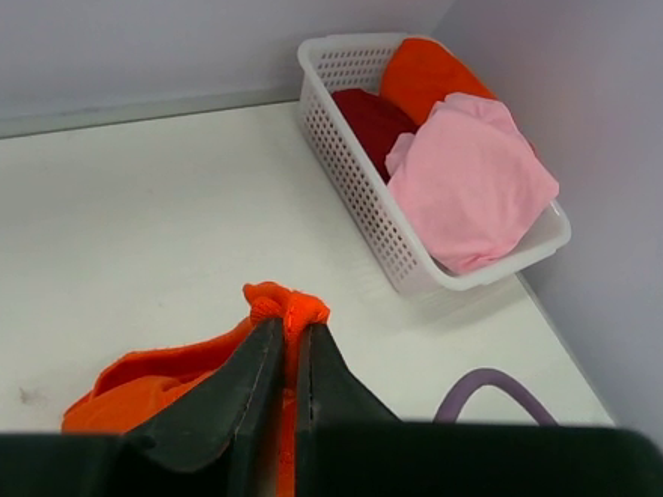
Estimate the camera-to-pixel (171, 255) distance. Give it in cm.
59 cm from the camera.
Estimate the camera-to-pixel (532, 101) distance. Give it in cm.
80 cm from the camera.
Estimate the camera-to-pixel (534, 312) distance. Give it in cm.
80 cm from the camera.
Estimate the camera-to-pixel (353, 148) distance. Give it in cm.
64 cm from the camera.
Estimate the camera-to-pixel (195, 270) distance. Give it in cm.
60 cm from the camera.
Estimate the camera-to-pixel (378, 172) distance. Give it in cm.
68 cm from the camera.
